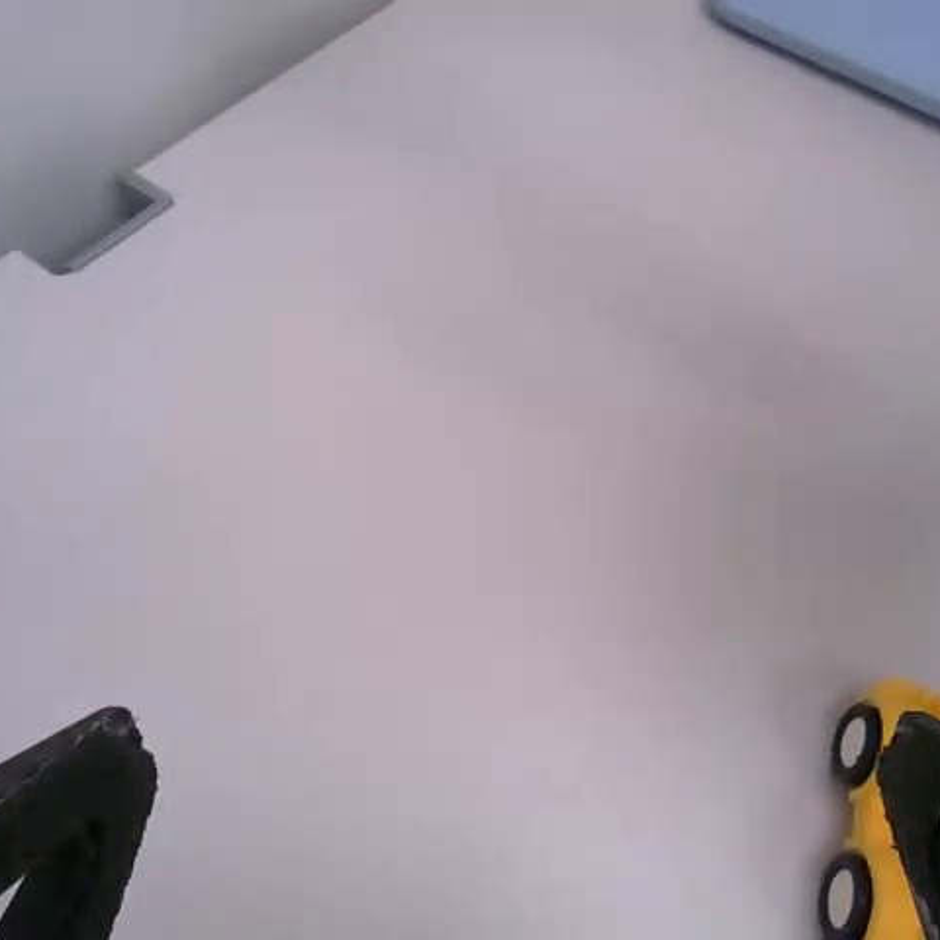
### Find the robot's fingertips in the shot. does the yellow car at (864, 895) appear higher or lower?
Lower

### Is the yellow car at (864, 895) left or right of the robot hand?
Right

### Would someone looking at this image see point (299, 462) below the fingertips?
No

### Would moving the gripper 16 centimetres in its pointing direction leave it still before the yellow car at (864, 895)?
No

